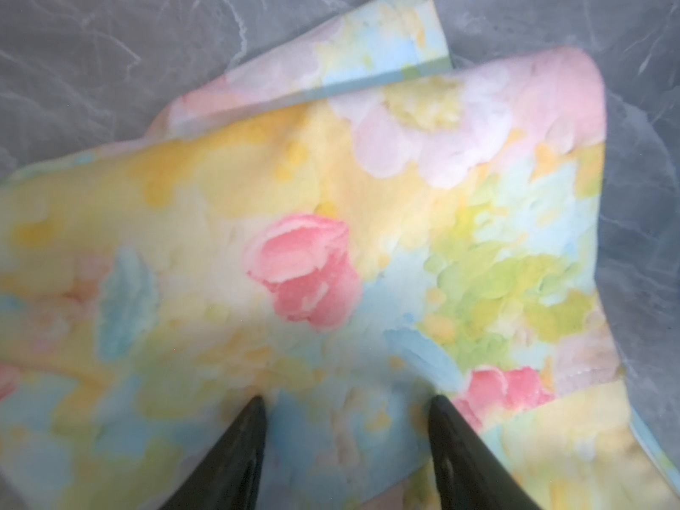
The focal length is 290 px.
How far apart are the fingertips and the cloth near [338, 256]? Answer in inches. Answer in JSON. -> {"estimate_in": 2.0}
